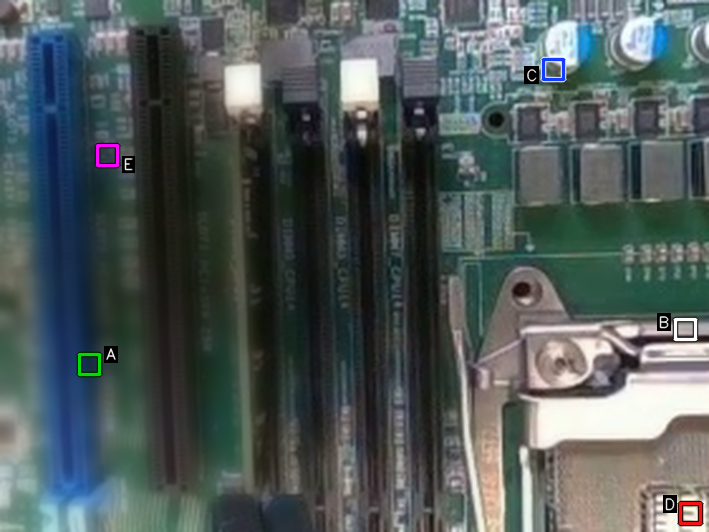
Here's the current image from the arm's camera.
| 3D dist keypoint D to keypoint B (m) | 0.034 |
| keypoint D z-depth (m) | 0.195 |
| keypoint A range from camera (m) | 0.193 |
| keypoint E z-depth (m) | 0.192 |
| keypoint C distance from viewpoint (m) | 0.188 |
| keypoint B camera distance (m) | 0.191 |
